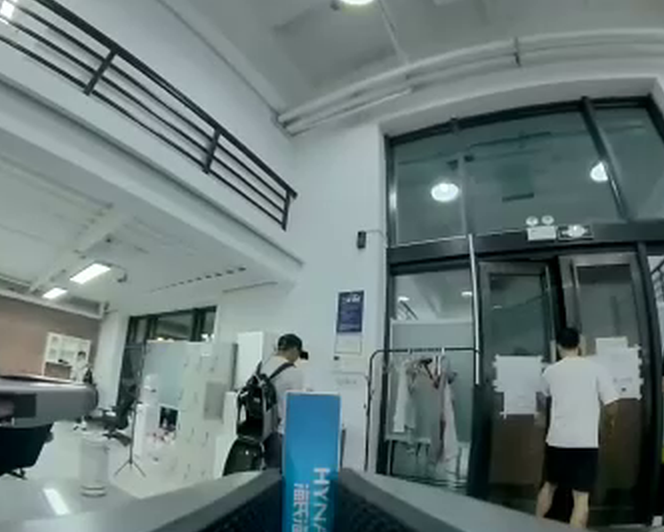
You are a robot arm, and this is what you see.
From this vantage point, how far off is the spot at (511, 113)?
About 11.2 ft
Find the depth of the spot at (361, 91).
About 12.4 ft
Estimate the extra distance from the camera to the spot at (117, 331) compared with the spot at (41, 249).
About 5.8 ft
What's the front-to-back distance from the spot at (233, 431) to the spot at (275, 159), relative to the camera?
About 4.4 ft
